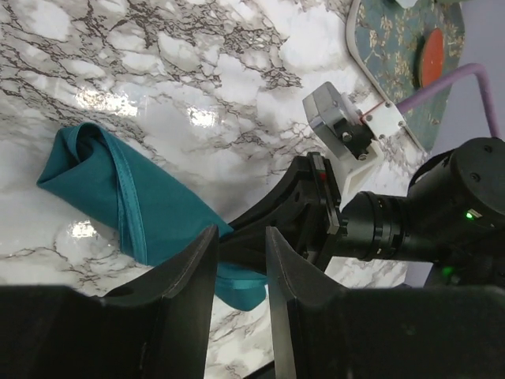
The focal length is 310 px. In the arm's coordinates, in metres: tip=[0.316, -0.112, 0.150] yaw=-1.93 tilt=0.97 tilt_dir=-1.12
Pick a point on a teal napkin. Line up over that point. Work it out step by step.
Teal napkin: pixel (93, 170)
Going straight down, the gripper lands at: (138, 194)
Error right in the image ≈ -0.028 m
Error up in the image ≈ 0.020 m
Image right, in the arm's axes = (cos(yaw), sin(yaw)) = (cos(-1.93), sin(-1.93)) = (-0.352, -0.936)
Image up, in the arm's axes = (-sin(yaw), cos(yaw)) = (0.936, -0.352)
Move = error right × image right + error up × image up = -0.028 × (-0.352, -0.936) + 0.020 × (0.936, -0.352) = (0.029, 0.019) m
Goal = tip + move = (0.316, -0.112) + (0.029, 0.019) = (0.345, -0.093) m
Distance to move = √(0.029² + 0.019²) = 0.035 m
Lined up before the move (within 0.02 m)? 0.035 ≥ 0.02, so no
